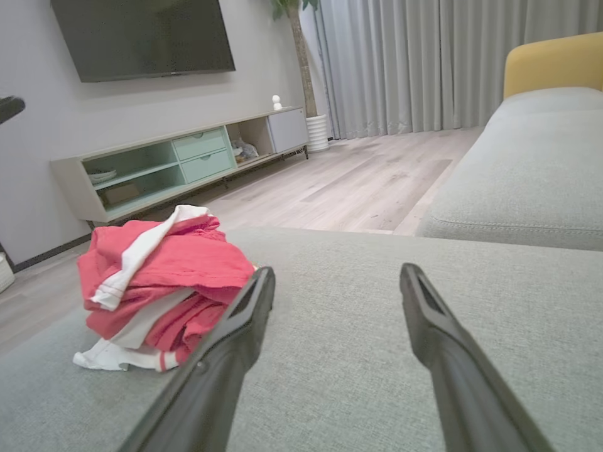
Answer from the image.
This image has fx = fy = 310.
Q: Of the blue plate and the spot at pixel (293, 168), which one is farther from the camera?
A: Not in the image
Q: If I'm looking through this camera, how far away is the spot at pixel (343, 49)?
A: 11.8 feet
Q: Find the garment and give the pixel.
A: (162, 277)
